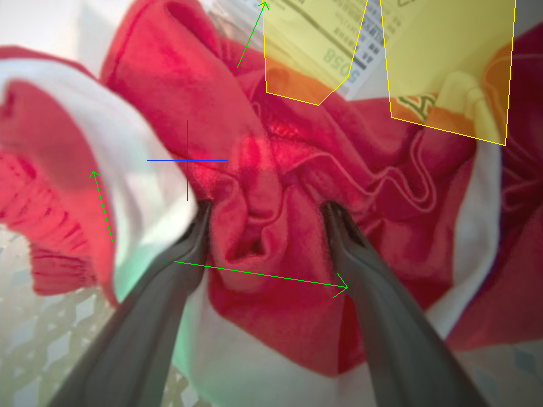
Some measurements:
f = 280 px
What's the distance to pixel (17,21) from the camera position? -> 107 millimeters
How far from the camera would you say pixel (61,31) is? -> 115 millimeters
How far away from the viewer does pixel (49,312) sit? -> 98 millimeters
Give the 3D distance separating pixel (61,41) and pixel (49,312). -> 114 millimeters
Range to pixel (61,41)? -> 116 millimeters
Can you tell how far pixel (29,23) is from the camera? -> 109 millimeters
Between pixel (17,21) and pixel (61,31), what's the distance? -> 16 millimeters
